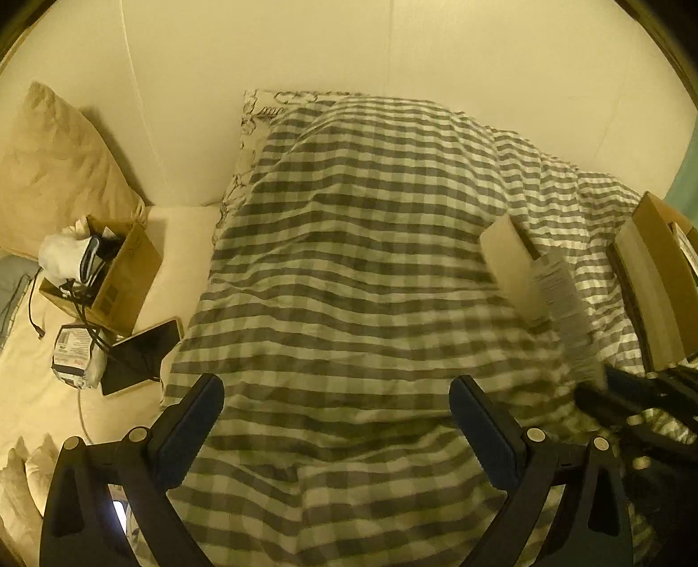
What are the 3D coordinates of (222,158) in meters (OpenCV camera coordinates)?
(-0.205, -0.209, 0.387)

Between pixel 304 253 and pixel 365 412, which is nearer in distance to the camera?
pixel 365 412

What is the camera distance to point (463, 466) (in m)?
0.096

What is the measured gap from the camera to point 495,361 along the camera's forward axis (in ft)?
0.525

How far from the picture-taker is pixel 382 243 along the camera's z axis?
0.208 metres

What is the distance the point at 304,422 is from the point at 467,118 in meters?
0.341

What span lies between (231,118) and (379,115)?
0.788 ft

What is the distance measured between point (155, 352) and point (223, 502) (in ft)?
1.014

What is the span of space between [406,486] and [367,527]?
0.98 inches

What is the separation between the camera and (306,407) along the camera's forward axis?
0.138m

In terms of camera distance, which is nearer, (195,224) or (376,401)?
(376,401)

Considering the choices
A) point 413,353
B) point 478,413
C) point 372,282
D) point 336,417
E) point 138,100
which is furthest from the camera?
point 138,100

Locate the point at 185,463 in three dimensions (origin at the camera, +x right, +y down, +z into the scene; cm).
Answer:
(-5.0, 5.6, 6.1)

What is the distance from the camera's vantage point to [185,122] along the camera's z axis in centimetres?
32.8

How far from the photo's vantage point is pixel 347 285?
0.192 m

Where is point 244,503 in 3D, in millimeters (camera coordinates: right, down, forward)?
(-42, 91, 81)

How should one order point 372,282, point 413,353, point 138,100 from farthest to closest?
point 138,100 → point 372,282 → point 413,353

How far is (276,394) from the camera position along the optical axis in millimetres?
138

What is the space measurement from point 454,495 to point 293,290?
0.492ft

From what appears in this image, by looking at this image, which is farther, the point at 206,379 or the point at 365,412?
the point at 365,412

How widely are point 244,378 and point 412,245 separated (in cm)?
15.2

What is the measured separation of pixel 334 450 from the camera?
0.131 metres

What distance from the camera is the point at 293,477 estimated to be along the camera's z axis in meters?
0.108
